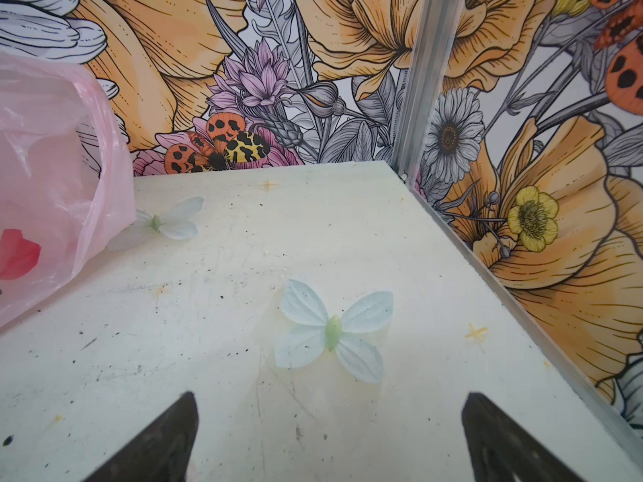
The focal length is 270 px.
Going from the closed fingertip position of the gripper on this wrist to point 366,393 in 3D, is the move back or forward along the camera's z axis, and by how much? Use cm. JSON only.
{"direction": "forward", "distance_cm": 9.6}

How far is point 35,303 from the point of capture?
225mm

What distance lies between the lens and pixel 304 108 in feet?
1.360

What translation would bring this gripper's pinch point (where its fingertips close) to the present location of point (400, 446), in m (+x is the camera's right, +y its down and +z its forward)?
(0.048, 0.067, 0.072)

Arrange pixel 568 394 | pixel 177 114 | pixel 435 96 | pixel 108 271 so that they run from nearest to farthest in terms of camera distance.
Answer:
pixel 568 394 → pixel 108 271 → pixel 177 114 → pixel 435 96

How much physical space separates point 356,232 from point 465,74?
245 mm

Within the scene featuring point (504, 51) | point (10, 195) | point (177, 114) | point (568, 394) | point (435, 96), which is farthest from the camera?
point (435, 96)

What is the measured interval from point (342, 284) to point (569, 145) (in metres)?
0.243

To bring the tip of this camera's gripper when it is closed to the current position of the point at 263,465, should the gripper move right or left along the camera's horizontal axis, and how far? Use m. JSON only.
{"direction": "left", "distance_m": 0.037}

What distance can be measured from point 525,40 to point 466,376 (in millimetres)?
315

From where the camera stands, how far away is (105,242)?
0.243 metres

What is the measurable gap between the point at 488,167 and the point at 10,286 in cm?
48.1

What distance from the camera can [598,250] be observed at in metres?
0.230

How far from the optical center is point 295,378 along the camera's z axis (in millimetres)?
195

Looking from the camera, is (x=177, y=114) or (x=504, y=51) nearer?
(x=504, y=51)

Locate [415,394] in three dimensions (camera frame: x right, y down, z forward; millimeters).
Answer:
(68, 104, 188)

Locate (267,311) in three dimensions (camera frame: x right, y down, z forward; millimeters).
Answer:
(-47, 59, 237)

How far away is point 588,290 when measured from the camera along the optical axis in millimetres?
239

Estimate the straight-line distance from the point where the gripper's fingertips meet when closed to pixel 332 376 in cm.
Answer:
11.2

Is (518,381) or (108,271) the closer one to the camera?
(518,381)

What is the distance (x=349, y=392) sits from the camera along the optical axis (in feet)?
0.618

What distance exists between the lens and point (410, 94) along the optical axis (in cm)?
42.6

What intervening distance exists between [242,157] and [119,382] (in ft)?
1.068

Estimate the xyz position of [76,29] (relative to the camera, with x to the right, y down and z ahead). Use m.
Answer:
(-0.261, -0.212, 0.312)

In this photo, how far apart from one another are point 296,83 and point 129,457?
16.37 inches

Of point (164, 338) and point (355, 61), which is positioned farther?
point (355, 61)

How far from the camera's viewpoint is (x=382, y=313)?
0.780 ft
